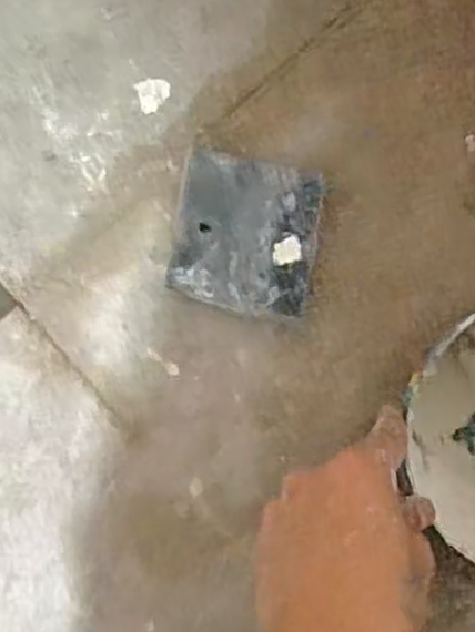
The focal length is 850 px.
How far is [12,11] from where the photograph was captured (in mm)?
479

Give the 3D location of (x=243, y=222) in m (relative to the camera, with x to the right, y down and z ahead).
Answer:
(0.003, -0.049, 0.454)

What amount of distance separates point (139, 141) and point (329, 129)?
0.103 metres

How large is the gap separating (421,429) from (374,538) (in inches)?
4.87

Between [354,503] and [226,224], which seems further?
[226,224]

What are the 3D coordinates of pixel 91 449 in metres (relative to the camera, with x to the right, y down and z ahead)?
(-0.078, 0.072, 0.460)

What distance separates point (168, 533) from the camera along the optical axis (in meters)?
0.456

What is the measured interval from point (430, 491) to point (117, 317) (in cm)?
19.2

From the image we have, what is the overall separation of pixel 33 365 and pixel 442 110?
26.1cm

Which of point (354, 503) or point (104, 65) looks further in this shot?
point (104, 65)

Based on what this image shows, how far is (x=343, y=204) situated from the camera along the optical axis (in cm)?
46.3

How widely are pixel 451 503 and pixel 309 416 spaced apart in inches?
3.53

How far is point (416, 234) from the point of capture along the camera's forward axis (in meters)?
0.463

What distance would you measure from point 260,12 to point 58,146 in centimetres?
13.2

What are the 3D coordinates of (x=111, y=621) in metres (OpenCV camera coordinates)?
(-0.068, 0.165, 0.455)

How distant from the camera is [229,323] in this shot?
46.2cm

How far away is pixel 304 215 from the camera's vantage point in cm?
45.2

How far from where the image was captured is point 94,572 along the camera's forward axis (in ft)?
1.500

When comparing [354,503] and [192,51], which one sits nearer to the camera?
[354,503]

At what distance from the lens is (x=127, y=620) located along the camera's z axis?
1.487 feet

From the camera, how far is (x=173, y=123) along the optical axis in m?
0.469
